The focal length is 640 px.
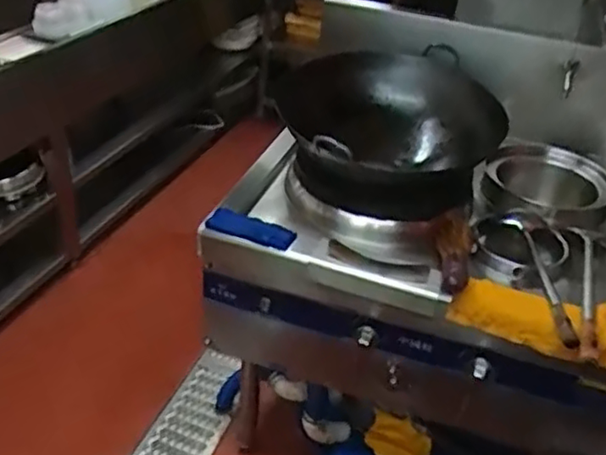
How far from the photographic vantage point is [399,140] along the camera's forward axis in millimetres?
1565

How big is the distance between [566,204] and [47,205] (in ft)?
4.82

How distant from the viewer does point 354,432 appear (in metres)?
1.64

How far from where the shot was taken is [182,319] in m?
2.17

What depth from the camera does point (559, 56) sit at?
1659 millimetres

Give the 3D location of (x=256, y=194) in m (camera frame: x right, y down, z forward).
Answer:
(-0.103, -0.072, 1.414)

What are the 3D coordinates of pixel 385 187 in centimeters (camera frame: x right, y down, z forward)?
(17.8, -8.7, 139.4)

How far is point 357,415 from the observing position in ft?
5.43

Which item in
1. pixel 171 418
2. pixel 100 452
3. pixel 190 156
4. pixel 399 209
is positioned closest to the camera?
pixel 399 209

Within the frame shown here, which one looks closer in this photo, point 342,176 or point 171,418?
point 342,176

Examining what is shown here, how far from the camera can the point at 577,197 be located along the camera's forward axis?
1.61m

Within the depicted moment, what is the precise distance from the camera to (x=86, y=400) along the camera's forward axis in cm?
214.6

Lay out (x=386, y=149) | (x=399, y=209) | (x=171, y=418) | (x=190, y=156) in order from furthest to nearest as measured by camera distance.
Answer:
(x=190, y=156), (x=171, y=418), (x=386, y=149), (x=399, y=209)

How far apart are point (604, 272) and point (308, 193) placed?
0.68 metres

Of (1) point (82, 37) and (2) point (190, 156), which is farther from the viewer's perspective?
(2) point (190, 156)

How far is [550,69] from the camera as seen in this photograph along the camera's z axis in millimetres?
1683

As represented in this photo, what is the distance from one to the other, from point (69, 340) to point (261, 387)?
2.416 feet

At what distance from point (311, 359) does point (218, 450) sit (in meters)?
0.52

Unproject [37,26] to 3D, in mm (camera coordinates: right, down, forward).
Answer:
(-767, -580, 1858)

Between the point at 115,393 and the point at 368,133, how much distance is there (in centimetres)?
126.5

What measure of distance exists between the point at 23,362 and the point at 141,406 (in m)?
0.41

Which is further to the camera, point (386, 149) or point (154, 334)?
point (154, 334)

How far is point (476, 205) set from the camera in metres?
1.55
